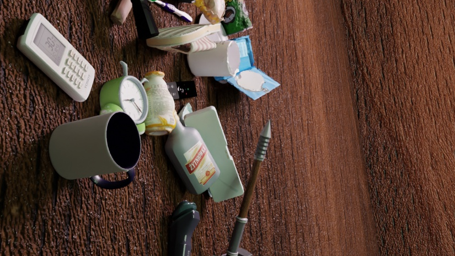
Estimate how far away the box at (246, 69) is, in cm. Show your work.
Edge pixels: (232, 39), (267, 93)
Actual size: about 15.7 cm
Size in pixels = sqrt((267 - 232)^2 + (93 - 39)^2) = 64 px
Focal length: about 510 px
Distance = focal length * actual size / size in pixels = 510 * 15.7 / 64 = 125.1 cm
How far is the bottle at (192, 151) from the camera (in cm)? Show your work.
Edge pixels: (176, 117), (213, 182)
Actual size: about 14.0 cm
Size in pixels = sqrt((213 - 176)^2 + (182 - 117)^2) = 75 px
Distance = focal length * actual size / size in pixels = 510 * 14.0 / 75 = 95.2 cm
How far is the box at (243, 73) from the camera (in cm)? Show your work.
Edge pixels: (219, 42), (253, 99)
Actual size: about 14.3 cm
Size in pixels = sqrt((253 - 219)^2 + (99 - 42)^2) = 66 px
Distance = focal length * actual size / size in pixels = 510 * 14.3 / 66 = 110.5 cm
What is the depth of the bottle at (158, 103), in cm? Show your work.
Edge pixels: (158, 70), (160, 136)
Actual size: about 11.3 cm
Size in pixels = sqrt((160 - 158)^2 + (136 - 70)^2) = 66 px
Distance = focal length * actual size / size in pixels = 510 * 11.3 / 66 = 87.3 cm
